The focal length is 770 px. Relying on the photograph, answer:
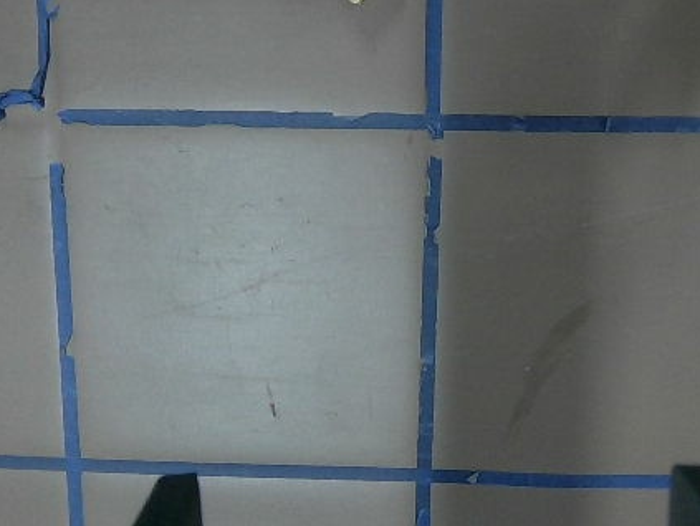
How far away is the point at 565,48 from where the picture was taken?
17.93 inches

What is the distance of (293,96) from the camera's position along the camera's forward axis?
1.548ft

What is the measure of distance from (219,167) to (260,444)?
0.622 ft

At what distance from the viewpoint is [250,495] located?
0.54 meters

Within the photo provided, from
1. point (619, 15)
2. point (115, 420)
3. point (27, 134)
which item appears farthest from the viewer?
point (115, 420)

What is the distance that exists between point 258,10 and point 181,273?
175 millimetres

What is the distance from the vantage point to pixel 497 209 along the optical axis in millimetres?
482

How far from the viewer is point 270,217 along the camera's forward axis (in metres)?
0.49

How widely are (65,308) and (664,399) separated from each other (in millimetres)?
399

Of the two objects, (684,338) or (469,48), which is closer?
(469,48)

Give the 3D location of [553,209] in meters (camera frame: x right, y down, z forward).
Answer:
(0.128, -0.034, 0.480)

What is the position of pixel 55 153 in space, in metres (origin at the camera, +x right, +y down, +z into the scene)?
(-0.187, -0.070, 0.489)

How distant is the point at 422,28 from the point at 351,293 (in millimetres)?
173

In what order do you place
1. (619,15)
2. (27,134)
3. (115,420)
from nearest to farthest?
1. (619,15)
2. (27,134)
3. (115,420)

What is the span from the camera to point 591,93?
46.1 centimetres

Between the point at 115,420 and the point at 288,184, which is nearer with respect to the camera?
the point at 288,184

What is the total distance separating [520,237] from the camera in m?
0.49

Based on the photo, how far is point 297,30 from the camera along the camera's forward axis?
462 millimetres

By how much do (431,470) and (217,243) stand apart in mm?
210

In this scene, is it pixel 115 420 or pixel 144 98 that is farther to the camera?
pixel 115 420

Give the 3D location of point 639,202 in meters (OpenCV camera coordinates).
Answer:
(0.182, -0.038, 0.476)

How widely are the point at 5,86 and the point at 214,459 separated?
0.28m

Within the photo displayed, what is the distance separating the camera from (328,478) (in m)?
0.54
